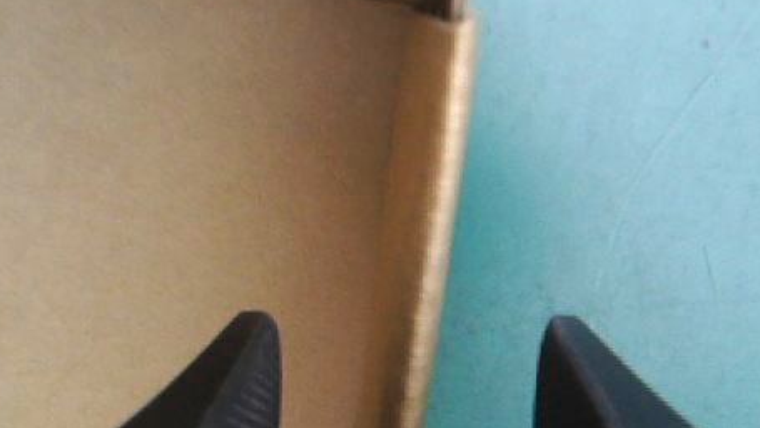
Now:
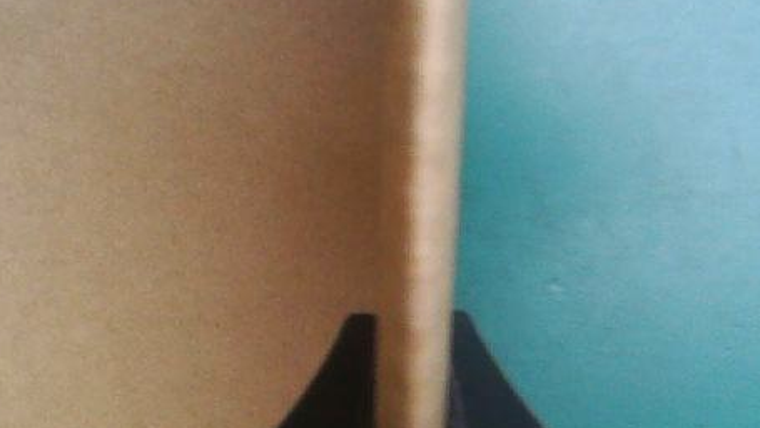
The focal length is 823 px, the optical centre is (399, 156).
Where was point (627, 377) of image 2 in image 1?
out of view
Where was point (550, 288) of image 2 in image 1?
hidden
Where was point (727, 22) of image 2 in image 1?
[687, 159]
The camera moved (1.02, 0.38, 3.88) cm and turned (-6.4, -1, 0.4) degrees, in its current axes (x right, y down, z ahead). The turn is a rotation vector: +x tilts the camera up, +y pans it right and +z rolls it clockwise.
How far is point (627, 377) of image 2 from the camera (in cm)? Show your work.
Match in image 1: out of view, so can't triangulate
Depth ≈ 18.6 cm
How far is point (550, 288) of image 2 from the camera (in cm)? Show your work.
Match in image 1: hidden, so can't triangulate
Depth ≈ 18.1 cm
